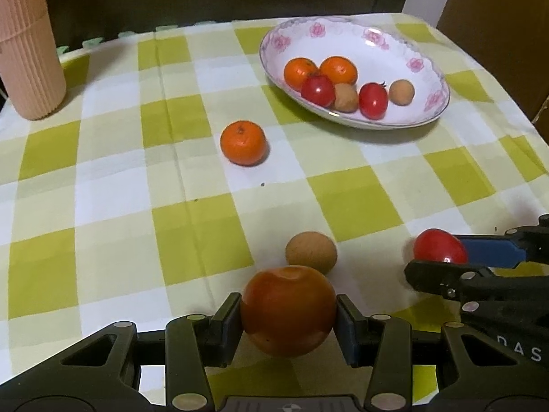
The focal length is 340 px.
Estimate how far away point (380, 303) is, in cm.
19.9
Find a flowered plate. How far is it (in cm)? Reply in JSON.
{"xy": [383, 56], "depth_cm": 32.7}
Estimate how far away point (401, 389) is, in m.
0.07
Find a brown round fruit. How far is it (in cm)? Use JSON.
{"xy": [310, 247], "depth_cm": 19.0}
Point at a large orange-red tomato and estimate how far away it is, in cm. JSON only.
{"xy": [290, 303], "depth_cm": 12.3}
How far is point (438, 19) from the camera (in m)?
0.83
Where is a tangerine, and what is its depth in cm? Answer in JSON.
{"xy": [242, 142], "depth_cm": 22.3}
